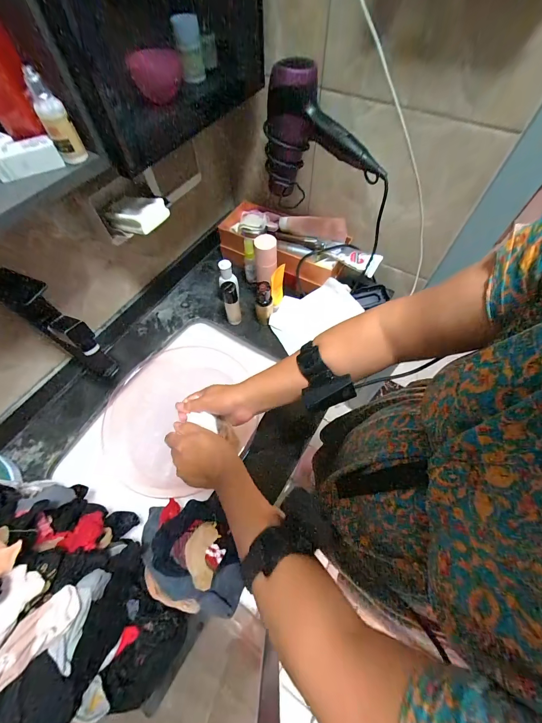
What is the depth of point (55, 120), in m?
0.319
